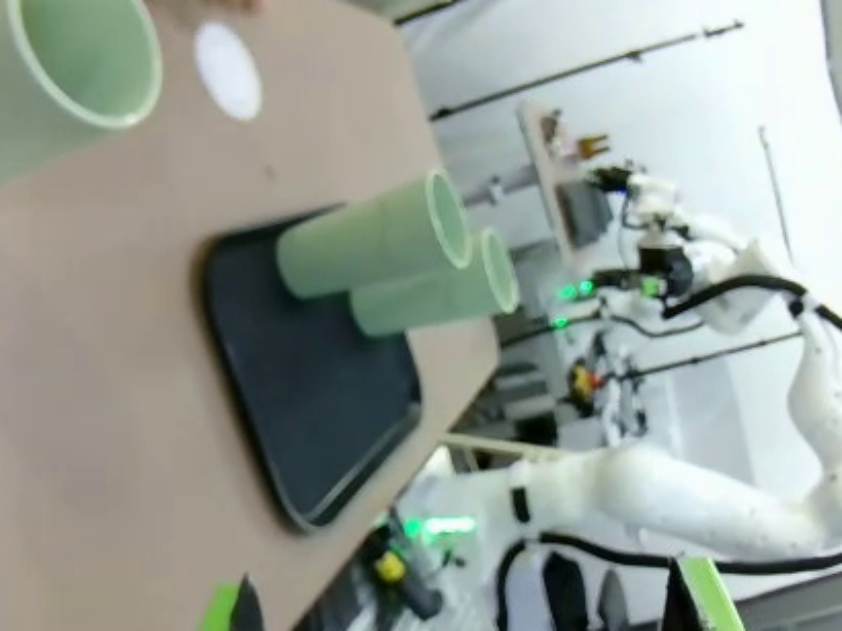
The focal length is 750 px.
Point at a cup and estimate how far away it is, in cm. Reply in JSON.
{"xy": [409, 231], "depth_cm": 61.1}
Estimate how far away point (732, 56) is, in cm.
258.9
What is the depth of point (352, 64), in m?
0.97
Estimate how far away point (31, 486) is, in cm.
37.5
